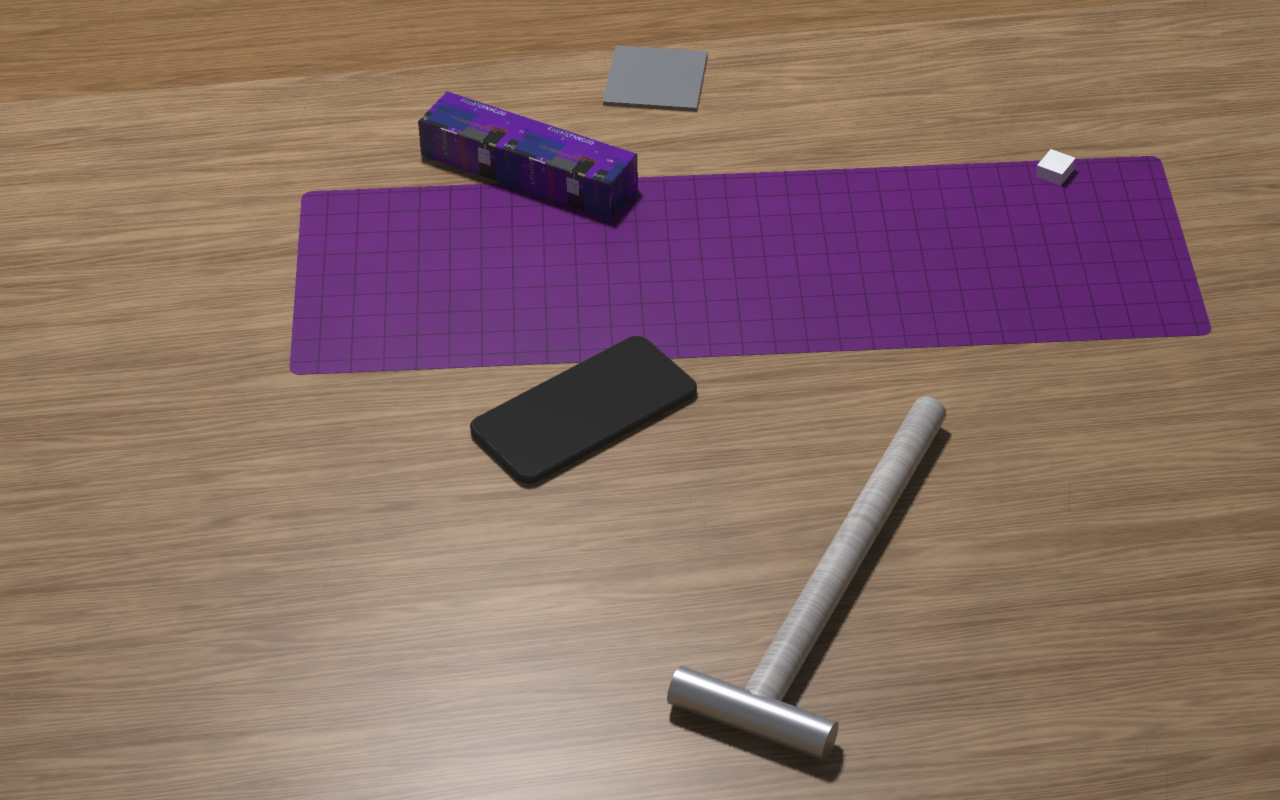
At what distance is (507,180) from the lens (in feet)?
7.040

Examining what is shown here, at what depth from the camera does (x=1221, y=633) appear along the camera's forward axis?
5.894ft

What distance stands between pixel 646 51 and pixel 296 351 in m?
0.451

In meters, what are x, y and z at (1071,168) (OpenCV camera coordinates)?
(0.346, -0.185, 2.145)

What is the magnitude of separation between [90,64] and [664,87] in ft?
5.143

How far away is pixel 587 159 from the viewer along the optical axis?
211.3 centimetres

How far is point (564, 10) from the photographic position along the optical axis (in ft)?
12.022

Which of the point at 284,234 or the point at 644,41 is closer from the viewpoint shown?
the point at 284,234

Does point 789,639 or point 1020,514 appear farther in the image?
point 1020,514

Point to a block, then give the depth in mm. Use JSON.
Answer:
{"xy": [1055, 167], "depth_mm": 2136}

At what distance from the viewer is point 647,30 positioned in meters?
3.628

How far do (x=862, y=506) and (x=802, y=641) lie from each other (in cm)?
12.9

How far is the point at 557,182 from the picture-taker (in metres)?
2.118

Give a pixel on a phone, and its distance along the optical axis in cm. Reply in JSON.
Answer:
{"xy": [582, 409], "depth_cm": 195.0}

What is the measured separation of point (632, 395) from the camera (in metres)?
1.959

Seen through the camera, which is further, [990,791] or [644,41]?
[644,41]

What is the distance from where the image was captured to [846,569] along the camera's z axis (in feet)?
5.953

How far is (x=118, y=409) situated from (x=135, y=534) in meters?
0.130

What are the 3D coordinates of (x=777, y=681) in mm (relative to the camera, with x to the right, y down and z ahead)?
(89, 183, 1742)
